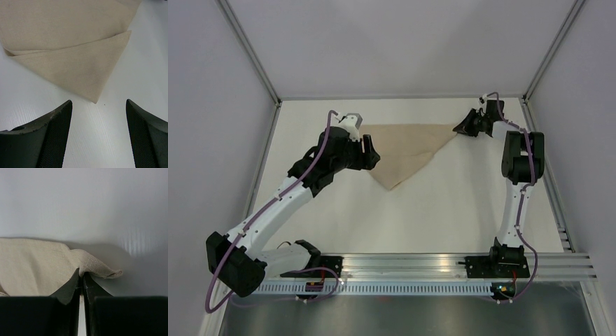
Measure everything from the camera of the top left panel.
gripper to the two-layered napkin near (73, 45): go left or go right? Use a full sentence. For alignment with the two-layered napkin near (73, 45), the direction of travel is left.
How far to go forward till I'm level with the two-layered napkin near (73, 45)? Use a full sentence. To be level with the two-layered napkin near (73, 45), the gripper must still advance 23.1 cm.
